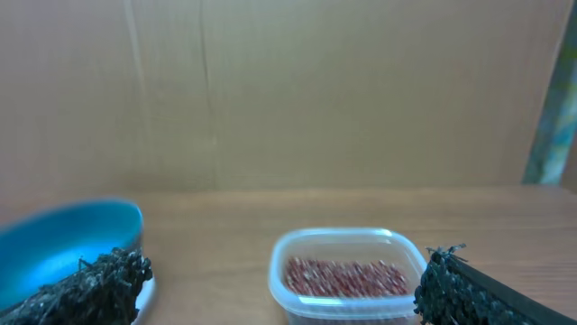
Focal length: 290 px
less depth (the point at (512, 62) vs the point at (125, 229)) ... the point at (125, 229)
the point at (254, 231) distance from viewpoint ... 49 centimetres
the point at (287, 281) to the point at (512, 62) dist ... 58 centimetres
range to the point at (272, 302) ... 35 centimetres
